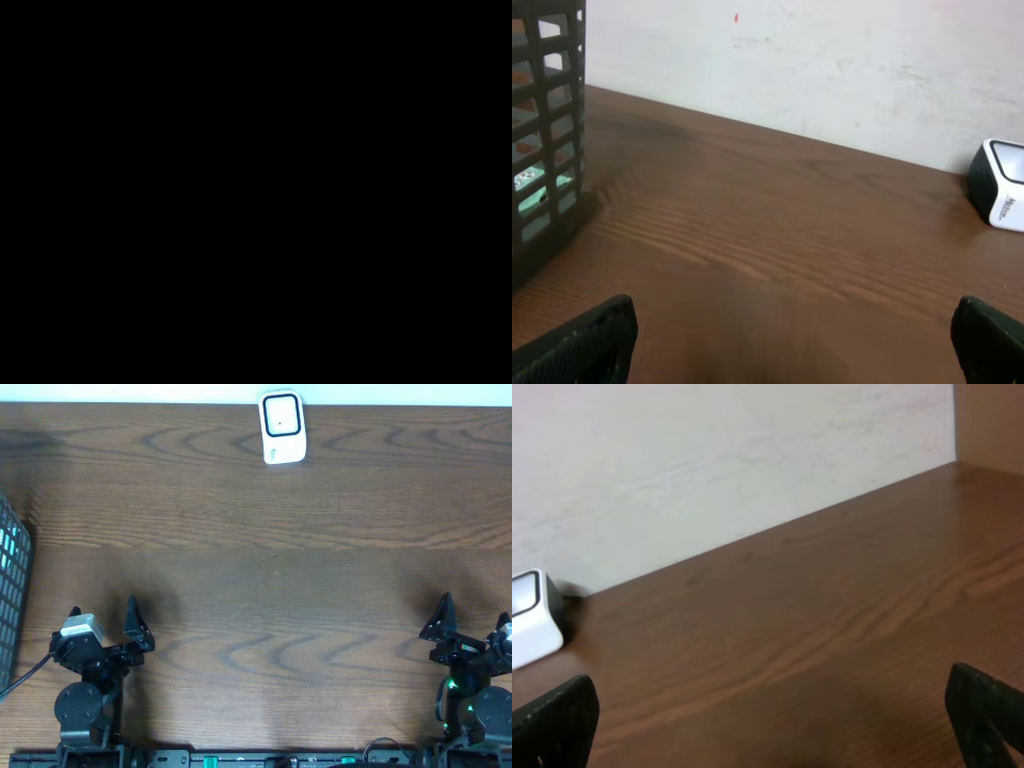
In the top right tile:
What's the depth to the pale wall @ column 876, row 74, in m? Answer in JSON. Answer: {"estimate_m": 0.524}
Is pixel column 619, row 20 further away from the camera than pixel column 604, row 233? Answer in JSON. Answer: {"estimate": true}
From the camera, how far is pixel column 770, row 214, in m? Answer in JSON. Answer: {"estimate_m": 0.403}
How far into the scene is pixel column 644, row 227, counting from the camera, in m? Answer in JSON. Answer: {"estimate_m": 0.353}
